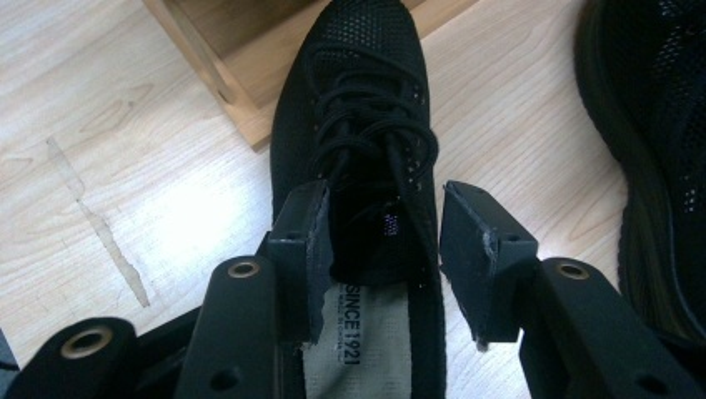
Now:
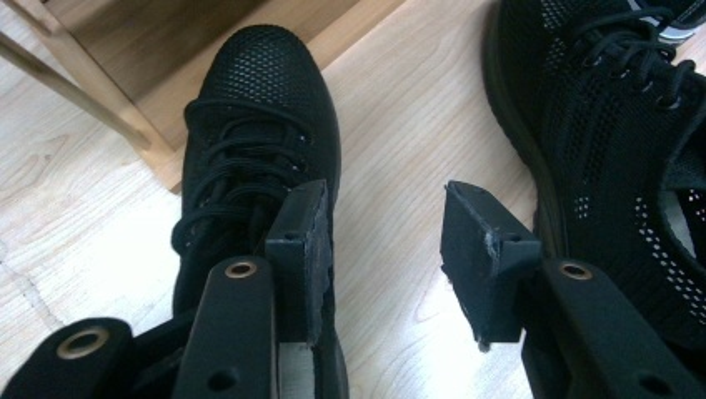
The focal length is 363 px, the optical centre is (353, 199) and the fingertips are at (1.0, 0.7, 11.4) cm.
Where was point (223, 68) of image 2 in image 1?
[337, 14]
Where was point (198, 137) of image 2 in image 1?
[312, 83]
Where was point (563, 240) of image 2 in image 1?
[667, 234]
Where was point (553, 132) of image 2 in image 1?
[669, 119]
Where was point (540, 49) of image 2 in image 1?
[655, 36]
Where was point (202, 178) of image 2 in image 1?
[324, 120]
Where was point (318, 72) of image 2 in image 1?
[418, 40]
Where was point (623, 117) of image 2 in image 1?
out of view
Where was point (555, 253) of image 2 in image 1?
[654, 247]
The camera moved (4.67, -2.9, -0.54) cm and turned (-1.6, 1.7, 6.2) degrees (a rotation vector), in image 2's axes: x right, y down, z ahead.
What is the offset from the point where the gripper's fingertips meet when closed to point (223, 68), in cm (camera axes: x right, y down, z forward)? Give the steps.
Same point in image 1: (337, 14)
Lens distortion: small
Without the rotation = (337, 14) rotated by (1.6, -1.7, -6.2) degrees = (305, 4)
Parallax in x = 305 − 223 = 82 px
Pixels from centre = 305 − 353 = -48 px
Depth = (focal length × move right − pixels from centre × move ahead) / parallax = (363 × 4.67 − (-48) × (-0.54)) / 82 = (1695.21 − 25.92) / 82 = 1669.29 / 82 = 20.4 cm
Right of the camera = (x − centre x) × depth / focal length = (223 − 353) × 20.4 / 363 = -7.3 cm
Down from the camera = (y − centre y) × depth / focal length = (68 − 199) × 20.4 / 363 = -7.4 cm
From the fingertips = (right, down, depth) − fingertips = (-7.3, -7.4, 20.4) − (1.0, 0.7, 11.4) = (-8.3, -8.1, 9.0) cm
Would the fingertips close on that exact spot? no
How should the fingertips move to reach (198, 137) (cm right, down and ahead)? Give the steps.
Same point in image 1: (312, 83)
Lens distortion: small
Without the rotation = (312, 83) rotated by (1.6, -1.7, -6.2) degrees = (288, 77)
Parallax in x = 288 − 198 = 90 px
Pixels from centre = 288 − 353 = -65 px
Depth = (focal length × move right − pixels from centre × move ahead) / parallax = (363 × 4.67 − (-65) × (-0.54)) / 90 = (1695.21 − 35.1) / 90 = 1660.11 / 90 = 18.4 cm
Right of the camera = (x − centre x) × depth / focal length = (198 − 353) × 18.4 / 363 = -7.9 cm
Down from the camera = (y − centre y) × depth / focal length = (137 − 199) × 18.4 / 363 = -3.1 cm
From the fingertips = (right, down, depth) − fingertips = (-7.9, -3.1, 18.4) − (1.0, 0.7, 11.4) = (-8.9, -3.8, 7.0) cm
Would the fingertips close on that exact spot? no
